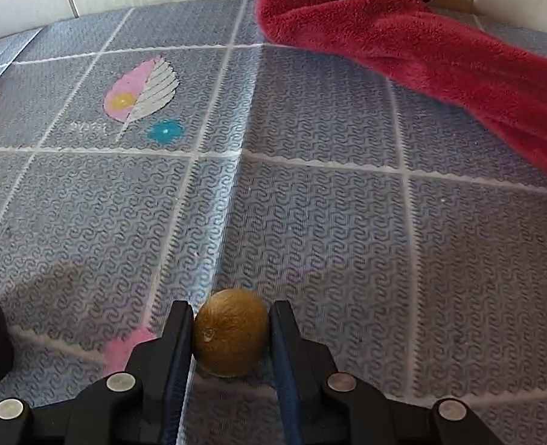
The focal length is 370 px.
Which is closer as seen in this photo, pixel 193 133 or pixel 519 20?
pixel 193 133

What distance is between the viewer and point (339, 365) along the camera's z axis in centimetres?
12.4

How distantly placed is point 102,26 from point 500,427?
1.243 feet

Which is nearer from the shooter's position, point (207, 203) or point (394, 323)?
point (394, 323)

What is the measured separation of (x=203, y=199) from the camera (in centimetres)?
16.5

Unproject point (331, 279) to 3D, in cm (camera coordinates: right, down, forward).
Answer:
(2.3, 2.2, 14.3)

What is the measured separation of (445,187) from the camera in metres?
0.166

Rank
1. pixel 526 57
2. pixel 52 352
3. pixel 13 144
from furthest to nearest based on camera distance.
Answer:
pixel 13 144
pixel 526 57
pixel 52 352

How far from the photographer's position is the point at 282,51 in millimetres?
228

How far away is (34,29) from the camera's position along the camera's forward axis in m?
0.286

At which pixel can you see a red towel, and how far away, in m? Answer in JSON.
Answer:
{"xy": [509, 104], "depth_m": 0.158}

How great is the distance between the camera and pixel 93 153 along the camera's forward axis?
0.183 m

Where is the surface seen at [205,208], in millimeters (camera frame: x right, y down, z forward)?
(-30, -6, 162)

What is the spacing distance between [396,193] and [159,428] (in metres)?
0.138

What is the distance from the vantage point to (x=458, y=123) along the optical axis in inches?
7.47

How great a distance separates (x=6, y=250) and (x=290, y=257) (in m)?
0.139

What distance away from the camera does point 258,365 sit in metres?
0.115

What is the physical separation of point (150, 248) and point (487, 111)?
0.183 meters
